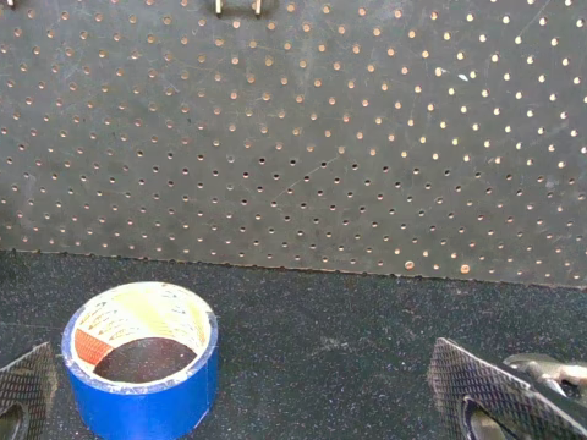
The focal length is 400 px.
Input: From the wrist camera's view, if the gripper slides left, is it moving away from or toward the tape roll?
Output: toward
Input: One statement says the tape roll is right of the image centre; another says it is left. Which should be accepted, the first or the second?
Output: the second
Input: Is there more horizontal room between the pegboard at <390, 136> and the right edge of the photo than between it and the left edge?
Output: no
